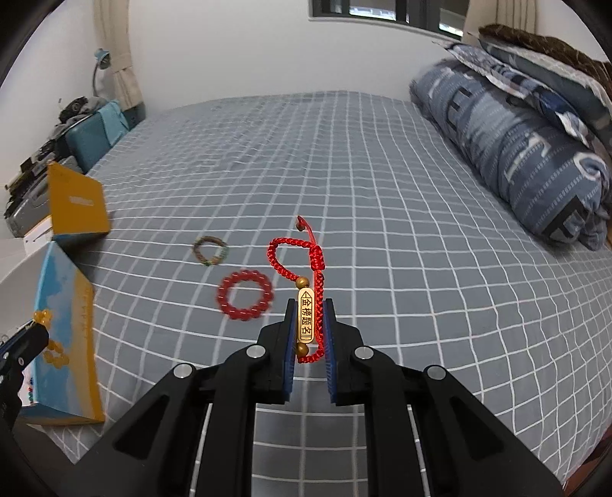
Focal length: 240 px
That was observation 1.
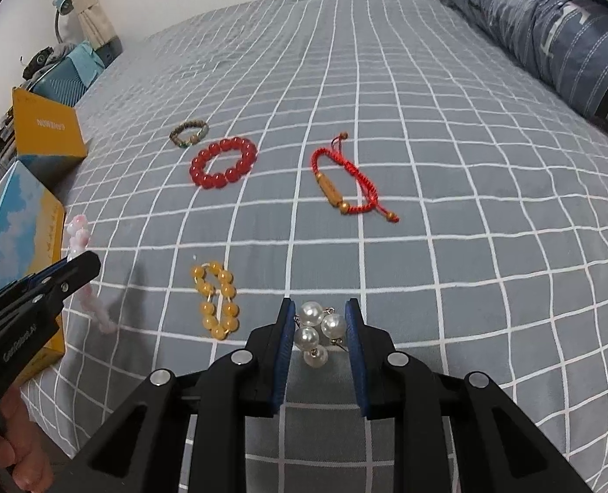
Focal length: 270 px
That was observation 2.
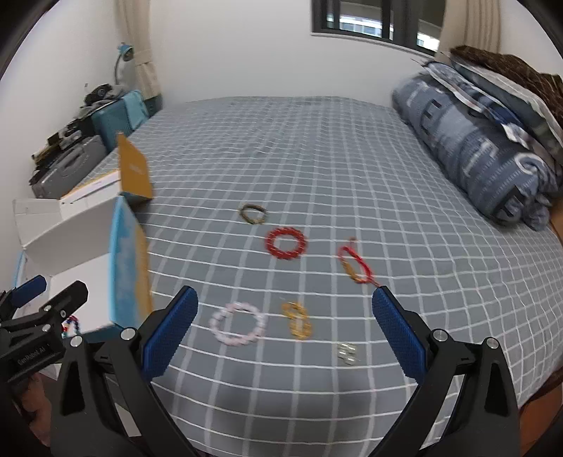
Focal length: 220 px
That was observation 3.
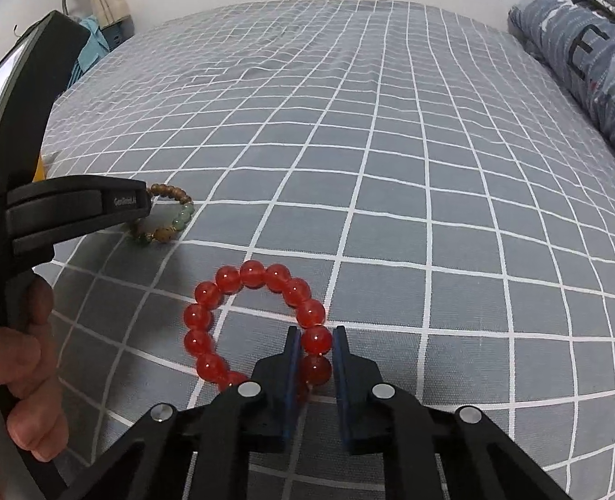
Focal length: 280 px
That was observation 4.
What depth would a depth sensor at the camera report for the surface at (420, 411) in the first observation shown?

Roughly 5.4 cm.

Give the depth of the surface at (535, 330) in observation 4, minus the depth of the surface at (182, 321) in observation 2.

-6.3 cm.

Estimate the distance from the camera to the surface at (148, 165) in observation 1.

Roughly 60.4 cm.

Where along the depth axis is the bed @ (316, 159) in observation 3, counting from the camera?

Roughly 63.6 cm.

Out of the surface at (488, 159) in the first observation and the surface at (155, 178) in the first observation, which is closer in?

The surface at (488, 159) in the first observation.

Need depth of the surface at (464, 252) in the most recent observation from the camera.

Roughly 14.7 cm.

